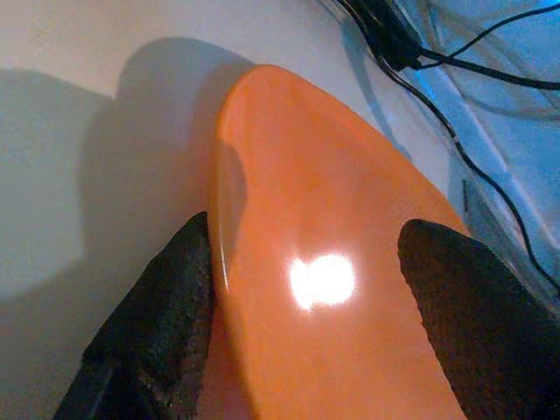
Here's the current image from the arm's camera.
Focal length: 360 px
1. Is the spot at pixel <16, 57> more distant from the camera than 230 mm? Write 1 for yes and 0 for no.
0
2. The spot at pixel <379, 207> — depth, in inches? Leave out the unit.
8.0
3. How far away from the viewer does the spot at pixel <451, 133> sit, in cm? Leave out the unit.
42.9
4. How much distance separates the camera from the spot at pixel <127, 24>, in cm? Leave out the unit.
12.7
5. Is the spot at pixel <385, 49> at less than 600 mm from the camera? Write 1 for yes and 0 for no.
1
